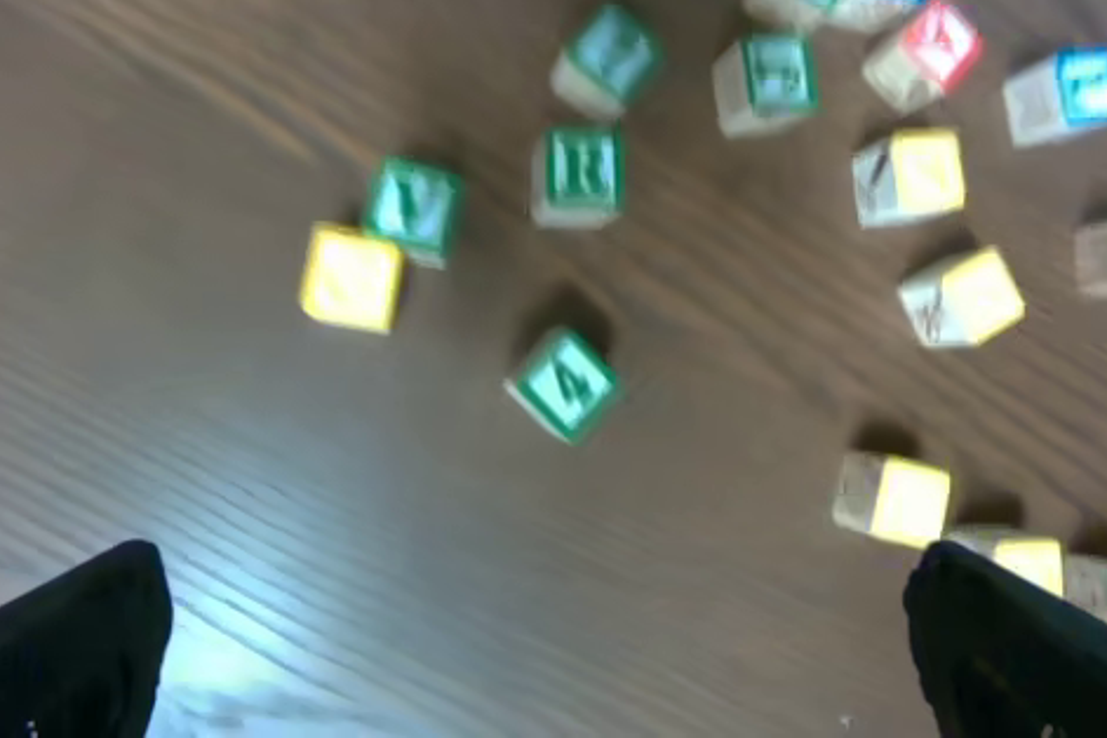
- If we want the green block at (414,205) and the green-lettered block at (581,153) less likely to touch, which way should the green block at (414,205) be nudged sideways in the picture, right or left?
[1] left
[2] right
- 1
- If a flashlight at the green block at (414,205) were aimed straight at the green-lettered block at (581,153), which way across the photo would its beam point, right or left?
[1] left
[2] right
- 2
